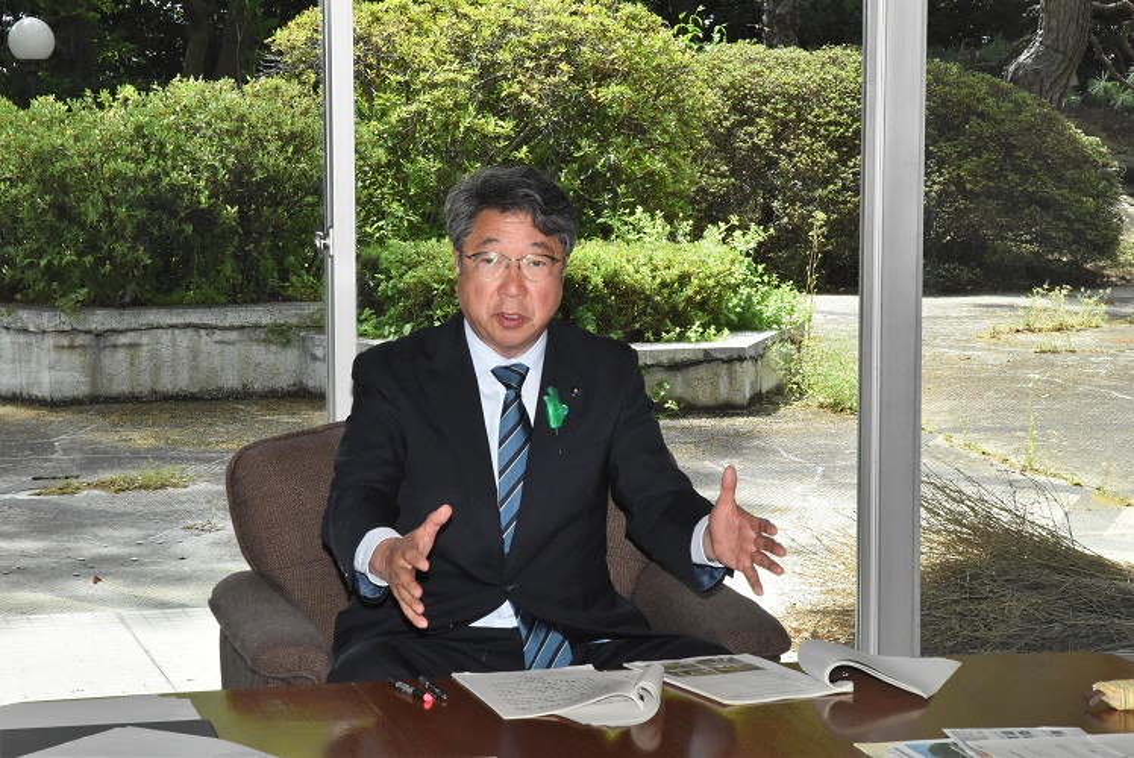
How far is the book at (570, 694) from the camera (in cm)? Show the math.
Opposite edges: (458, 683), (664, 673)
True span ≈ 28.8 cm
Span in pixels = √((664 - 458)² + (683 - 673)²) = 206 px
Focal length ≈ 3400 px
Depth = focal length · true span / span in pixels = 3400 · 28.8 / 206 = 475.3 cm
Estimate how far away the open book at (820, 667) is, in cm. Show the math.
Opposite edges: (664, 677), (959, 667)
True span ≈ 42.4 cm
Span in pixels = √((959 - 664)² + (677 - 667)²) = 295 px
Depth = focal length · true span / span in pixels = 3400 · 42.4 / 295 = 488.7 cm
